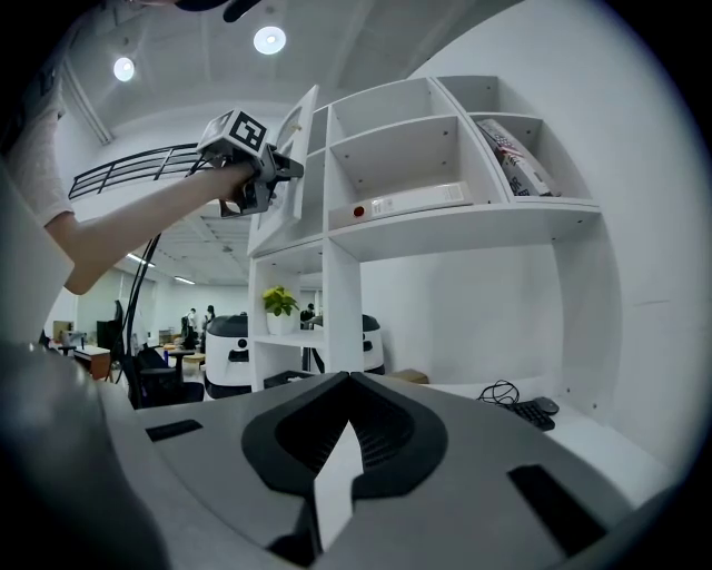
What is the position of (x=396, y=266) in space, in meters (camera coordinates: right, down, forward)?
(0.352, -0.185, 1.277)

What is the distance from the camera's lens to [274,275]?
553 millimetres

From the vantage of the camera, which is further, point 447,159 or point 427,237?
point 447,159

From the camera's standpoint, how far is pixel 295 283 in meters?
0.652

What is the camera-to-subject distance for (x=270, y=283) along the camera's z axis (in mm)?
539

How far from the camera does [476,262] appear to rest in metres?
0.708

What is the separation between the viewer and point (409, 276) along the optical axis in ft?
3.758

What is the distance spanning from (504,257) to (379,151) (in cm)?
66.8

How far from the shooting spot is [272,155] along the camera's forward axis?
210 mm

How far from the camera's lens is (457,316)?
80.6 cm

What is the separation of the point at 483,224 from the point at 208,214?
295.4cm

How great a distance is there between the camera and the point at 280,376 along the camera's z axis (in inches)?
19.77

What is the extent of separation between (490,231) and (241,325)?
3.899 feet

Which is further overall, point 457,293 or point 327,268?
point 457,293

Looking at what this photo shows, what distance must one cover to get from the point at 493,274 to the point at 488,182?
526 mm

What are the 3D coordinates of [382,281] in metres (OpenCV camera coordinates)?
(0.267, -0.080, 1.445)
